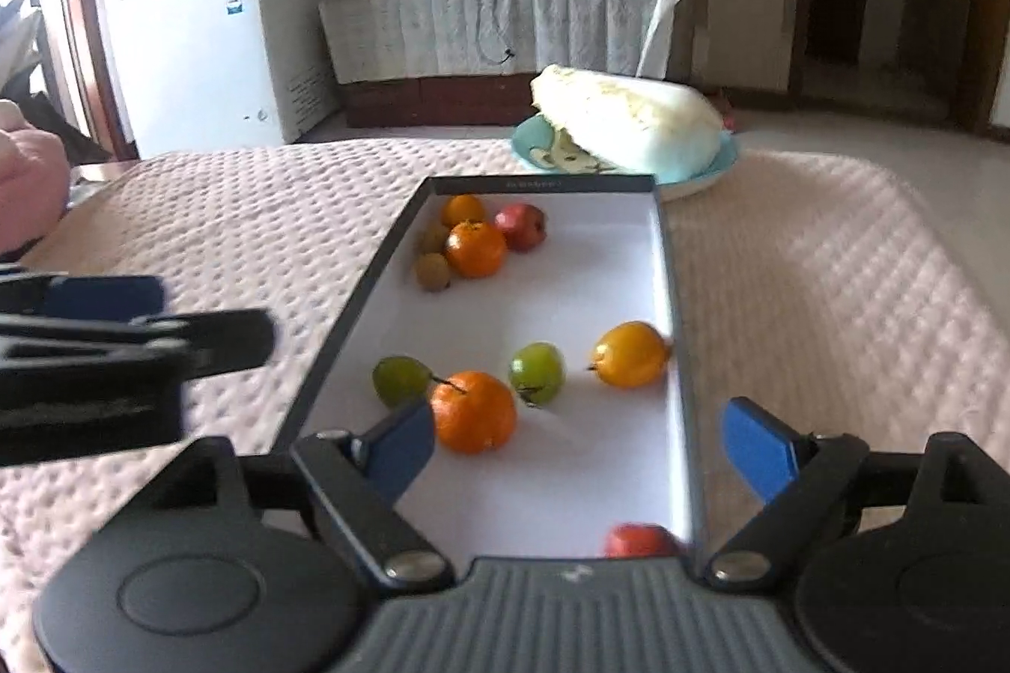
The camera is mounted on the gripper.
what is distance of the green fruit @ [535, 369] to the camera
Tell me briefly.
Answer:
The green fruit @ [535, 369] sits about 26.7 centimeters away.
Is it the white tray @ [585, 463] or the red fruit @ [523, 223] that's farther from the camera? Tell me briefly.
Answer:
I'd go with the red fruit.
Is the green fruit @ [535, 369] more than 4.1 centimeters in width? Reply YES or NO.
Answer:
NO
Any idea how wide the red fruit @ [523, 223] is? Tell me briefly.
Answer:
I'd say 3.2 centimeters.
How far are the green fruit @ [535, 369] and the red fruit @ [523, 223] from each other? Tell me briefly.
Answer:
Approximately 13.9 centimeters.
